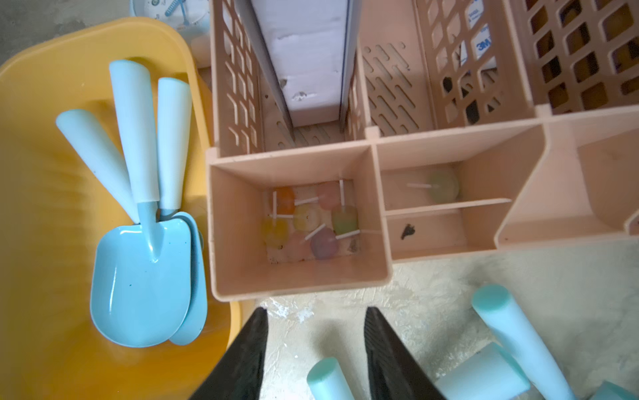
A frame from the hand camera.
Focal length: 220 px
gap between jaw tips and the pale blue handle at <81, 128>? [centimeters] Reply in plain English.

From the fingertips, the distance to the pale blue handle at <81, 128> comes to 23.6 cm.

